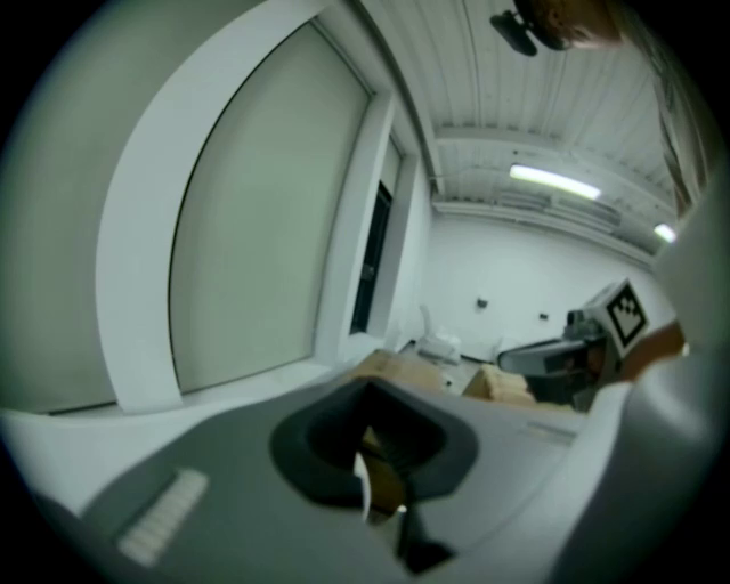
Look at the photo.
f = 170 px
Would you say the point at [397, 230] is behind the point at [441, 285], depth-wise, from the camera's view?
No
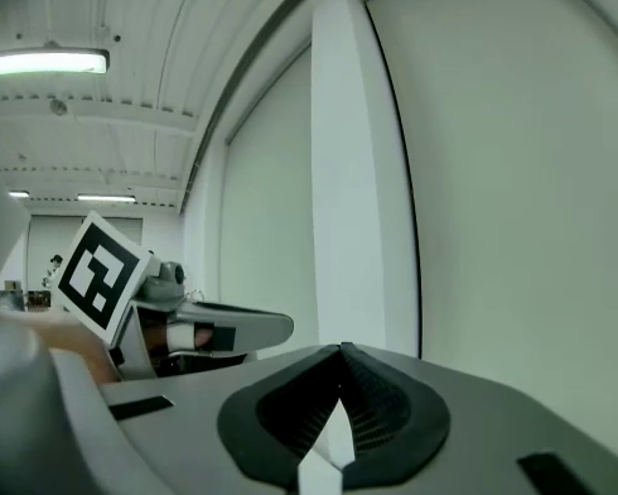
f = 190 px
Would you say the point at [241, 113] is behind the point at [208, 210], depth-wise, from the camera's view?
No
